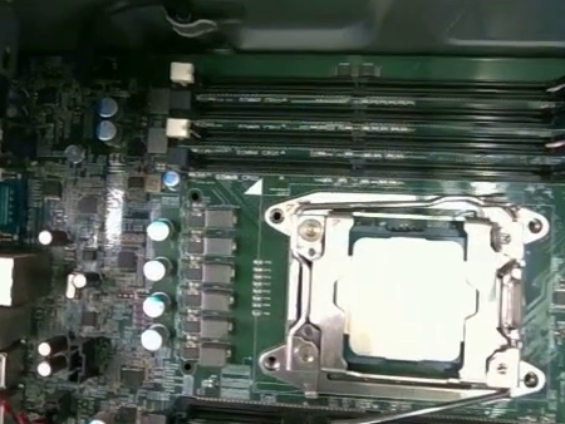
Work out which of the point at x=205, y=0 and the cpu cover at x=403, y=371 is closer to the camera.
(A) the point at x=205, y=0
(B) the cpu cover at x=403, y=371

A

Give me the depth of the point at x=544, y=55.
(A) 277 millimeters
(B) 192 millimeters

B

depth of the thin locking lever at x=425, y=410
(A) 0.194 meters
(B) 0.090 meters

A

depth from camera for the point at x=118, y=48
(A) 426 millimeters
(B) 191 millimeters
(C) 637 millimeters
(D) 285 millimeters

B

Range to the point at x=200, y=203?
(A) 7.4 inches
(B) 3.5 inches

A

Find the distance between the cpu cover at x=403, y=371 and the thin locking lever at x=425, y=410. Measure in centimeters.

1.8 centimeters.

